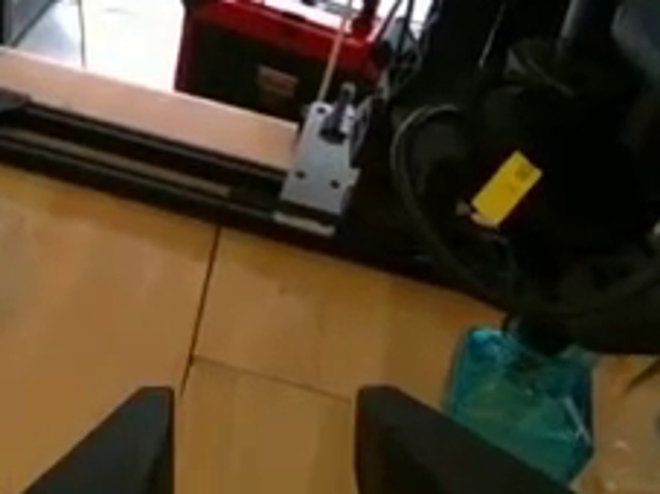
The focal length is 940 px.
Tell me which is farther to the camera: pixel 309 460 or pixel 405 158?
pixel 309 460

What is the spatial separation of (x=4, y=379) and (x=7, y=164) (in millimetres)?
234

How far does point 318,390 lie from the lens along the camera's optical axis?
60.4cm

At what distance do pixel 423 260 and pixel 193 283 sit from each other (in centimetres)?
18.5

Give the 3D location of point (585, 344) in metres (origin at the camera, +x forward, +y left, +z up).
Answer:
(0.374, -0.094, -0.037)

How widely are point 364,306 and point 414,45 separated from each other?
199 mm

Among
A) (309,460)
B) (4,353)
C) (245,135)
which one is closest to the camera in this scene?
(309,460)

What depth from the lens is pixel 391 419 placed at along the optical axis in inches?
3.82

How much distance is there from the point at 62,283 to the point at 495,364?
0.339m

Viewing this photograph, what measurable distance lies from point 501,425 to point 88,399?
0.880 feet

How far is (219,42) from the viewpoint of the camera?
214.5 cm

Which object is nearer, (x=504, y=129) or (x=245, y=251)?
(x=504, y=129)

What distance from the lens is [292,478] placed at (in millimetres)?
550

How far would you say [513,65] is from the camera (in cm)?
40.7

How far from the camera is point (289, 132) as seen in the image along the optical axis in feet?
2.898

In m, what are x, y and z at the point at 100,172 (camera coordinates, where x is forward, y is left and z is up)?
(0.761, 0.191, 0.061)

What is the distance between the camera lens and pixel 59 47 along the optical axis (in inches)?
97.59

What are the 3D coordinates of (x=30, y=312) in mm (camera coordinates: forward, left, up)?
(646, 213, -47)

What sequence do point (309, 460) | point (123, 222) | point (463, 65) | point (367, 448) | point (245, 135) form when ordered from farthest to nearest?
point (245, 135)
point (123, 222)
point (463, 65)
point (309, 460)
point (367, 448)

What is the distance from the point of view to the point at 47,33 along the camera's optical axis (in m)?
2.527

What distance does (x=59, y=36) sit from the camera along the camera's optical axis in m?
2.530

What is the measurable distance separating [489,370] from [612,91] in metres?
0.163

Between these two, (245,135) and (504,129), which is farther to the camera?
(245,135)
